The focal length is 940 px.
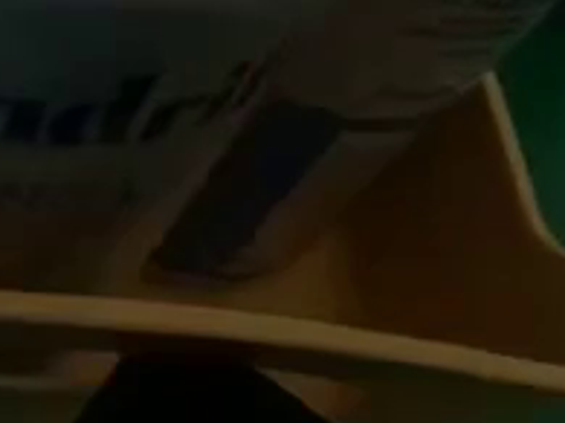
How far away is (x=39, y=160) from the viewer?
88mm

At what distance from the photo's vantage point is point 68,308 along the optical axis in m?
0.084

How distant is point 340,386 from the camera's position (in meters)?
0.110

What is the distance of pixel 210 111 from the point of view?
0.094 meters

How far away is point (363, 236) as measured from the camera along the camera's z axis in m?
0.196

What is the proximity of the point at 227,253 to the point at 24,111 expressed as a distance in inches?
3.83

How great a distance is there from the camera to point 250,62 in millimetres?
90

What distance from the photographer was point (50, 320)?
0.083 meters

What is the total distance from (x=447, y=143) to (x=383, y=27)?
0.176ft

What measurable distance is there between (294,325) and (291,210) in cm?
7.4

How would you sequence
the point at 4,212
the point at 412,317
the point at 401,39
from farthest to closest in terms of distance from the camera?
the point at 412,317 → the point at 401,39 → the point at 4,212

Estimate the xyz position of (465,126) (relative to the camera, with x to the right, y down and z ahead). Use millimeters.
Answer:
(31, -15, 175)

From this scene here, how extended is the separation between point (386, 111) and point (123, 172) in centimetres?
6.1

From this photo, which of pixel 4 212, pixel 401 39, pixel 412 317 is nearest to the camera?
pixel 4 212

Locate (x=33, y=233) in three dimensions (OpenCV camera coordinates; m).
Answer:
(-0.027, 0.002, 0.099)

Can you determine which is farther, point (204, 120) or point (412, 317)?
point (412, 317)

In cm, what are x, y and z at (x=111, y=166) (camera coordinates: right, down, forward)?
(-1.7, -0.4, 9.3)

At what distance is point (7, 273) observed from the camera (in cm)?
10.5

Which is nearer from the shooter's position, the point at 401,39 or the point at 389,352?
the point at 389,352

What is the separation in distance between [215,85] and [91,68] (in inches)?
0.59

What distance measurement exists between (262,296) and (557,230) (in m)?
0.096

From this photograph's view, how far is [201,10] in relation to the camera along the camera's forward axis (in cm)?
7.8
